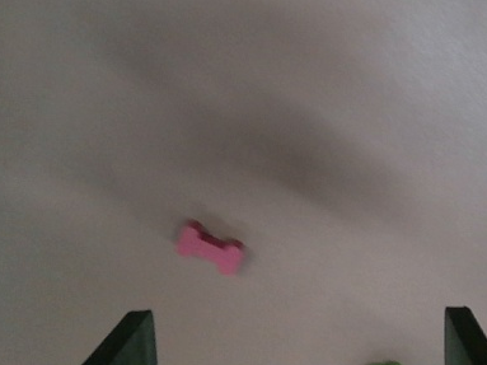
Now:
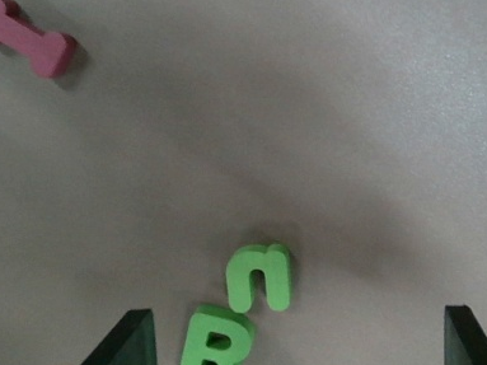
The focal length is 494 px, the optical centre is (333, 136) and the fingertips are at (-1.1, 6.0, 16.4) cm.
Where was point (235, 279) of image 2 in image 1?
out of view
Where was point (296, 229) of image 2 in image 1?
[407, 352]
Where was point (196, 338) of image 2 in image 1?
out of view
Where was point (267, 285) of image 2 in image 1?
out of view
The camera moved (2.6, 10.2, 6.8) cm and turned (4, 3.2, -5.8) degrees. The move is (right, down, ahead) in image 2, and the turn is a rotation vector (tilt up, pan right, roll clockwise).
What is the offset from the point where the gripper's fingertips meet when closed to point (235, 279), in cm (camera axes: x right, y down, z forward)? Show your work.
Match in image 1: out of view, so can't triangulate
Estimated depth ≈ 18.4 cm
Right of the camera = (x - centre x) * depth / focal length = (235 - 333) * 18.4 / 494 = -3.7 cm
Down from the camera = (y - centre y) * depth / focal length = (279 - 136) * 18.4 / 494 = 5.3 cm
From the fingertips = (right, down, depth) - fingertips = (-3.7, 5.3, 18.4) - (-1.1, 6.0, 16.4) = (-2.6, -0.7, 2.0) cm
Is that point where the fingertips would close? no
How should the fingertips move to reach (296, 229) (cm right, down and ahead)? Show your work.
Match in image 1: (407, 352)
Lens distortion: small
With the camera's turn undone = (407, 352) rotated by (-4, -3.2, 5.8) degrees = (357, 398)
Parallax in y = 398 - 229 = 169 px
Pixels from centre = 398 - 136 = 262 px
Depth = (focal length * move down - pixels from centre * move ahead) / parallax = (494 * 10.2 - 262 * 6.8) / 169 = (5038.8 - 1781.6) / 169 = 3257.2 / 169 = 19.3 cm
Right of the camera = (x - centre x) * depth / focal length = (296 - 333) * 19.3 / 494 = -1.4 cm
Down from the camera = (y - centre y) * depth / focal length = (229 - 136) * 19.3 / 494 = 3.6 cm
From the fingertips = (right, down, depth) - fingertips = (-1.4, 3.6, 19.3) - (-1.1, 6.0, 16.4) = (-0.3, -2.4, 2.9) cm
Is that point where the fingertips would close? no
